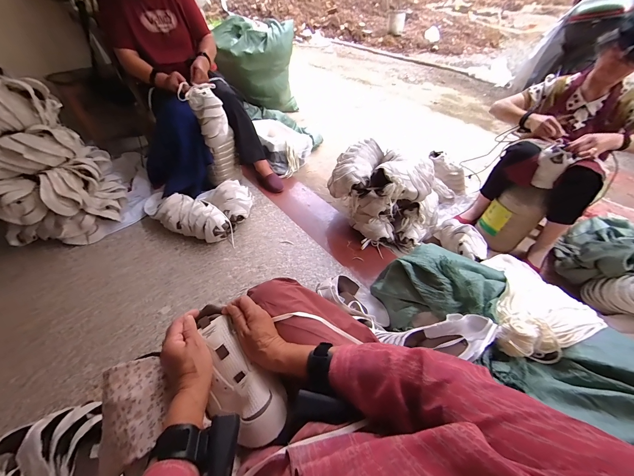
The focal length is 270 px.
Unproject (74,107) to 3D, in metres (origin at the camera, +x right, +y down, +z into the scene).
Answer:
(-1.241, -0.666, 1.365)

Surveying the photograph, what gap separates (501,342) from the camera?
2.057ft

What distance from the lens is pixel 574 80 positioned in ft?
3.771

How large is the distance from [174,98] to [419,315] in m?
1.270

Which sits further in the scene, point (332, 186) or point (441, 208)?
point (441, 208)

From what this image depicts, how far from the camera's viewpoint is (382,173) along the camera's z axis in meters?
0.988

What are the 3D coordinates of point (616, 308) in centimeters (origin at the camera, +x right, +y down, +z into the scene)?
(112.9, 26.7, 100.5)

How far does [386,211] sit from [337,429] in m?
0.830

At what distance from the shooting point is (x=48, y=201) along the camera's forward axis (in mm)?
998

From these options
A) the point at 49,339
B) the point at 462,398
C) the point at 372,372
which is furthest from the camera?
the point at 49,339

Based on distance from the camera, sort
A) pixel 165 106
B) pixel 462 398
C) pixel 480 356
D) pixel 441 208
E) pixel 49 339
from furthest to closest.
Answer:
pixel 441 208
pixel 165 106
pixel 49 339
pixel 480 356
pixel 462 398

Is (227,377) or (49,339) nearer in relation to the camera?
(227,377)

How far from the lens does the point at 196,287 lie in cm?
101.1

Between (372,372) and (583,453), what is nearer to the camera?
(583,453)

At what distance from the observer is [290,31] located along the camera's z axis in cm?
182.7

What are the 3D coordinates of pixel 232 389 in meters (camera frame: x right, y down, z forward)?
(-0.127, 0.227, 0.400)

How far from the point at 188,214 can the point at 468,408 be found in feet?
3.651

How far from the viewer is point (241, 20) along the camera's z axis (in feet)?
6.168

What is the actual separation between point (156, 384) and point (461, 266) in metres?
0.809

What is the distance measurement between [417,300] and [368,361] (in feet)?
1.557

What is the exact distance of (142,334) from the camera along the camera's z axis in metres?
0.892

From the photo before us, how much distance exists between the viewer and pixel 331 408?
35.9 centimetres

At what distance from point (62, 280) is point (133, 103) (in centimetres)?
99.0
